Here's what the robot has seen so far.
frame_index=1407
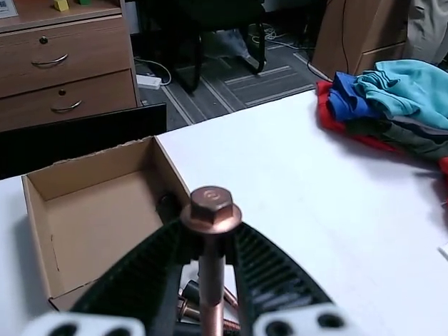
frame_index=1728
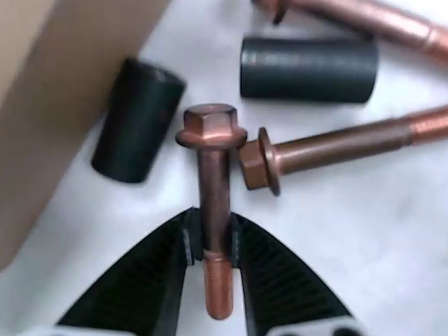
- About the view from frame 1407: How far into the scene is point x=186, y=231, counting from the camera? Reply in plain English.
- 12 cm, roughly.
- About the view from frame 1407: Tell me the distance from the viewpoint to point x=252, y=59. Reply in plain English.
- Close to 215 cm.
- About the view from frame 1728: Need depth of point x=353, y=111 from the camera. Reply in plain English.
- 11 cm or so.
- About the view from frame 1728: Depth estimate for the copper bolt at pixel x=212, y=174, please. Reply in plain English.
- That's 11 cm.
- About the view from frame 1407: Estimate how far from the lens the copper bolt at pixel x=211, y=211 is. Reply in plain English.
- About 12 cm.
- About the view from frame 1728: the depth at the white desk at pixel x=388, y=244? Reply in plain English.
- Close to 12 cm.
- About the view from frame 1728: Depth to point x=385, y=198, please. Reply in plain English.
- 12 cm from the camera.
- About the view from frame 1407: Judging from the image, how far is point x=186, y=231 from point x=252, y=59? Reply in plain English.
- I get 217 cm.
